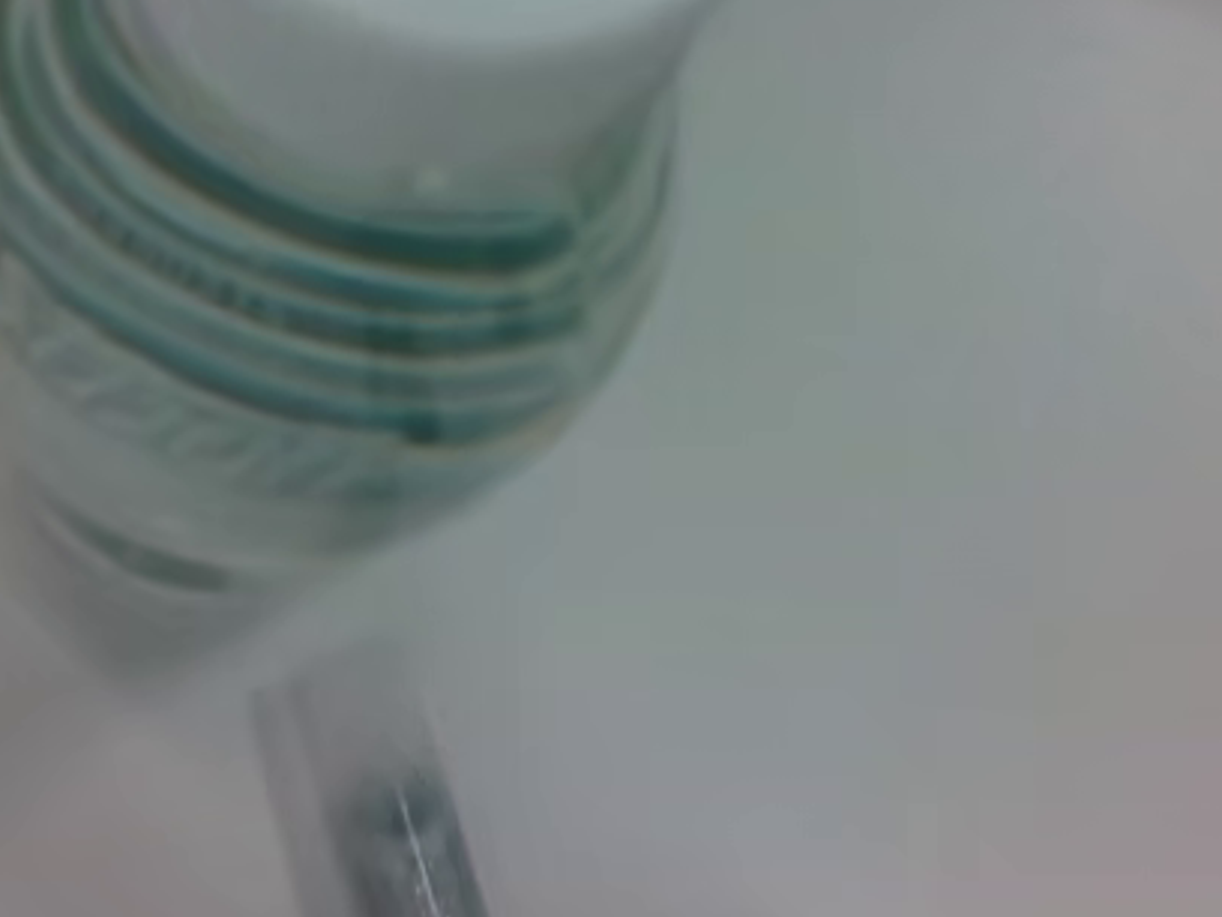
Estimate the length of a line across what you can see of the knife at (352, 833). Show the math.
Real size ≈ 2.3 cm
Edges: (288, 853), (455, 803)
Size in the image = sqrt((455 - 288)^2 + (853 - 803)^2) = 174 px
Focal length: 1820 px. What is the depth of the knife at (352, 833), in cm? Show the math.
Depth = focal length * real size / size in the image = 1820 * 2.3 / 174 = 24.1 cm
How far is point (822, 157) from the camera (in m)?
0.279
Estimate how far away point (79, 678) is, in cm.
24.3
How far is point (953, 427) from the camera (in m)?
0.272
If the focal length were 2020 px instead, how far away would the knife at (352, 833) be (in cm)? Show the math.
Depth = focal length * real size / size in the image = 2020 * 2.3 / 174 = 26.7 cm
